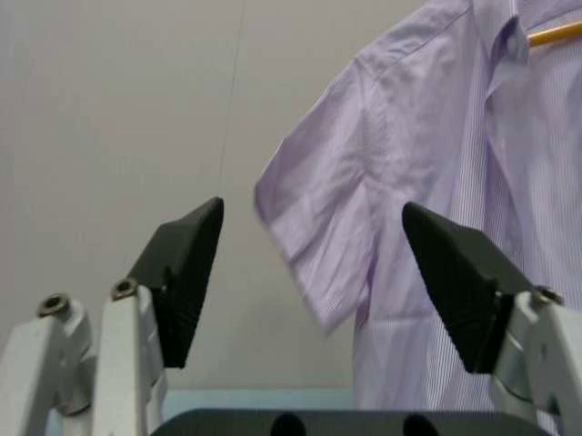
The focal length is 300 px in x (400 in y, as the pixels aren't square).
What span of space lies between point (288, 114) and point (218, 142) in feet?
0.60

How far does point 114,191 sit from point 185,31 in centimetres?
29.0

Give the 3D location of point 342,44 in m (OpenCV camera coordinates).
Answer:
(0.143, -0.349, 0.783)

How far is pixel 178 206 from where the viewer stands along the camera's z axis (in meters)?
0.59

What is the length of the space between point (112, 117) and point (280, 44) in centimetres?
39.2

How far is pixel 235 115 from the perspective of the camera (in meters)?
0.66

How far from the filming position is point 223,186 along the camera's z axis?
2.088 feet

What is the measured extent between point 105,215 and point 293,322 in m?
0.42

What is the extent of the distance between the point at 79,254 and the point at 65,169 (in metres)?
0.11

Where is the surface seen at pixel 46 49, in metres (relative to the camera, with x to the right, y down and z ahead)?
(-0.422, -0.223, 0.510)

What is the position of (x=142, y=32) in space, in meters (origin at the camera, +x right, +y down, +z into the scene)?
(-0.291, -0.280, 0.582)

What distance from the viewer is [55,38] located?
20.34 inches

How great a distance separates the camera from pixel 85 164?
52.4 centimetres

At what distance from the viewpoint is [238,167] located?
0.65 meters

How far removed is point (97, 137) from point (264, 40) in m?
0.39

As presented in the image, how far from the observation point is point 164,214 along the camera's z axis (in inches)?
22.86

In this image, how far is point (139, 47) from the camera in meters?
0.58

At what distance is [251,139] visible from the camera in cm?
67.2
